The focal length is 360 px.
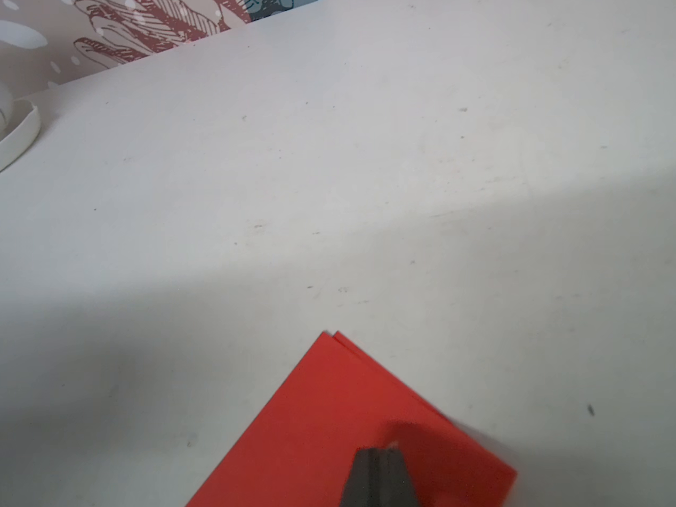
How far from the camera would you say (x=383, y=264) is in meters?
0.141

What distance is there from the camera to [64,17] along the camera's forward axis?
1.473 ft

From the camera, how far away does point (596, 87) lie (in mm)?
159

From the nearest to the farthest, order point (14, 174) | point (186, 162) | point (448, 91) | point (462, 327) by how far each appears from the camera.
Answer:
point (462, 327)
point (448, 91)
point (186, 162)
point (14, 174)

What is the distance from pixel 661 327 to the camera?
9.3 cm

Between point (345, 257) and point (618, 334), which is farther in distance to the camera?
point (345, 257)

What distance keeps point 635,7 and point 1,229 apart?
0.418 meters

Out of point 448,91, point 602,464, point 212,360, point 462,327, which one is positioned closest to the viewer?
point 602,464

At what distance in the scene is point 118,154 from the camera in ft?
0.935

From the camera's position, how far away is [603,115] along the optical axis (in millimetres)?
147

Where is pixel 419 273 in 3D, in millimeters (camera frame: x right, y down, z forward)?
(31, 7, 133)

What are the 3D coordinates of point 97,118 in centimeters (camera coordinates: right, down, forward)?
(-21.0, -11.0, 34.5)

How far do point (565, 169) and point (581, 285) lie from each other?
0.053 meters

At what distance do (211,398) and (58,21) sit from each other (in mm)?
513

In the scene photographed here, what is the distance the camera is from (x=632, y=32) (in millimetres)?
174

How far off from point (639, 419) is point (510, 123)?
0.127 metres

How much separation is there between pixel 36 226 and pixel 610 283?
0.320 metres

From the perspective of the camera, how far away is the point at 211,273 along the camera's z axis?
0.562ft

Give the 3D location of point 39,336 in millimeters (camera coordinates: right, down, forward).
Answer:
(-141, 37, 188)

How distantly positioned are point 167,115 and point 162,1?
8.09 inches

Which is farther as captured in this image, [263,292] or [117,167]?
[117,167]

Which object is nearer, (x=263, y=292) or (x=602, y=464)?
(x=602, y=464)

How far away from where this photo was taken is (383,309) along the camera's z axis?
0.423ft
